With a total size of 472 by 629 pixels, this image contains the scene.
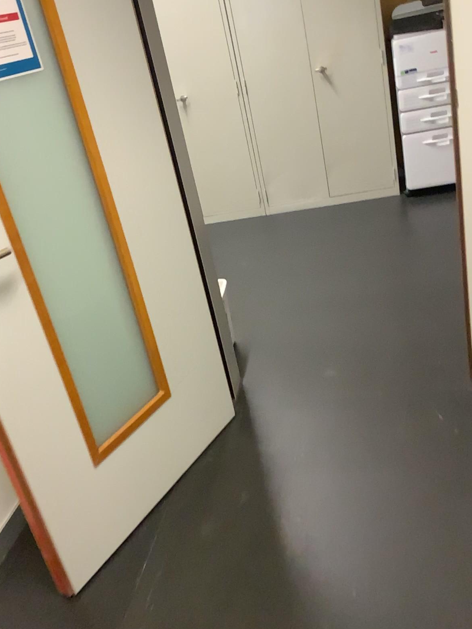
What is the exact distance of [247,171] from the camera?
476cm

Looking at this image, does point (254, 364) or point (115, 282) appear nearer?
point (115, 282)

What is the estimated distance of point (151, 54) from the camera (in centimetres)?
207

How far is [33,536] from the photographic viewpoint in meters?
1.80

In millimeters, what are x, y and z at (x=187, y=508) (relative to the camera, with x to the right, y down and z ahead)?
(-157, 630, 2093)

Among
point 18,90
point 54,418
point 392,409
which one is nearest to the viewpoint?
point 18,90

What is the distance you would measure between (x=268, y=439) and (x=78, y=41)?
4.76 feet

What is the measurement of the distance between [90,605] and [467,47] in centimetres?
193

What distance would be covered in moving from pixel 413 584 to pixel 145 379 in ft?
3.26

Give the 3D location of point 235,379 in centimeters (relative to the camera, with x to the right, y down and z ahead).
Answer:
(0, 28, 273)

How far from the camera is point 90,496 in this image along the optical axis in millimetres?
1897

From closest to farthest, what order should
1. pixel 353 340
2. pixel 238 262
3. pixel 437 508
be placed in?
pixel 437 508
pixel 353 340
pixel 238 262

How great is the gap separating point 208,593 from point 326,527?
387 mm

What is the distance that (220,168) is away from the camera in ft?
15.7

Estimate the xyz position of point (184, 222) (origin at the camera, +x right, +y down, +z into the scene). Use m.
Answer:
(-0.18, -0.32, 2.22)

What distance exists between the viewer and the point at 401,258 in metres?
3.58

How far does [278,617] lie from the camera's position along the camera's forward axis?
5.41 ft

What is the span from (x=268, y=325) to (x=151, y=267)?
1233mm

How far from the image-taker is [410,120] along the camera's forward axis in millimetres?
4298

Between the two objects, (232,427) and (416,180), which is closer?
(232,427)

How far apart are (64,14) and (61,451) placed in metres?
1.18

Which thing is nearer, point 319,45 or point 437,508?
point 437,508

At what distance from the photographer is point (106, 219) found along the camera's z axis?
6.21 feet
